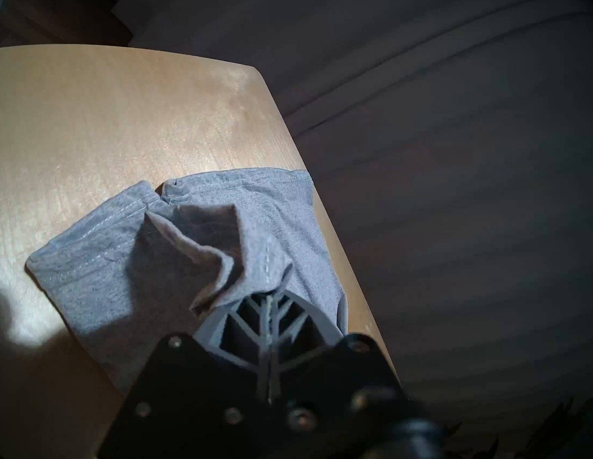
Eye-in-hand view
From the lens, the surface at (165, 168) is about 8.1 inches away.
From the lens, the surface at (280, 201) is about 13.0 inches away.
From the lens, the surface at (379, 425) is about 2.0 inches away.
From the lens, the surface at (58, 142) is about 5.4 inches away.
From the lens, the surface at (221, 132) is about 11.0 inches away.
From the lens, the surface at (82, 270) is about 5.2 inches away.
